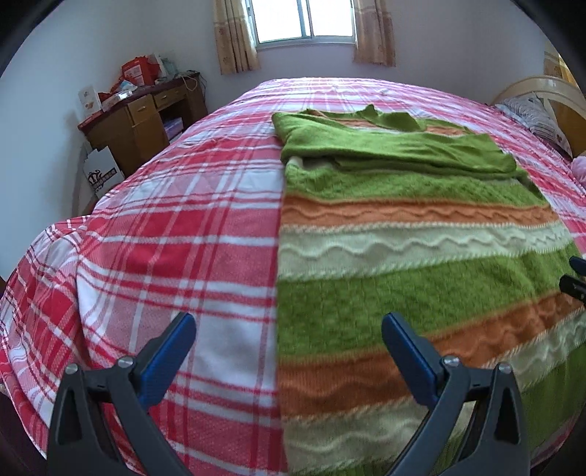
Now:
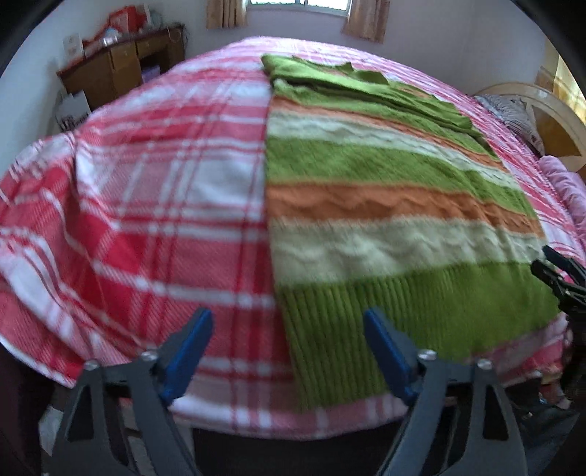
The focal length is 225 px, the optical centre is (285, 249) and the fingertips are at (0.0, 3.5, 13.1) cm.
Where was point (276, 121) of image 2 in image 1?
[288, 246]
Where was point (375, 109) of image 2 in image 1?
[415, 187]
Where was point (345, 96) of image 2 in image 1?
[375, 168]
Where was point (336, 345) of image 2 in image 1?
out of view
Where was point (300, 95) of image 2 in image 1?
[319, 184]
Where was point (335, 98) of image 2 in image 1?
[363, 176]
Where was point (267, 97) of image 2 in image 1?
[279, 194]
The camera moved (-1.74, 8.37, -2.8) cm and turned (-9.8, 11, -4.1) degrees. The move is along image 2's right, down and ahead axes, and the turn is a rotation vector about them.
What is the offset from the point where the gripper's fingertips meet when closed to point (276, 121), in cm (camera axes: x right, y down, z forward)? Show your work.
Same point in image 1: (288, 246)
Lens distortion: too large to triangulate
Depth ≈ 17.7 cm
Right of the camera ≈ -0.8 cm
Down from the camera ≈ -11.5 cm
Offset = (right, down, depth) - fingertips = (-0.8, -11.5, 17.7) - (0.0, 3.5, 13.1) = (-0.8, -15.0, 4.6) cm
Between the fingers? no
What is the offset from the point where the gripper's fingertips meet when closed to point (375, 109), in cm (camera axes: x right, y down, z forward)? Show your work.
Same point in image 1: (415, 187)
Lens distortion: too large to triangulate
Depth ≈ 21.3 cm
Right of the camera ≈ 10.7 cm
Down from the camera ≈ -16.6 cm
Offset = (right, down, depth) - fingertips = (10.7, -16.6, 21.3) - (0.0, 3.5, 13.1) = (10.7, -20.1, 8.2) cm
Between the fingers? no
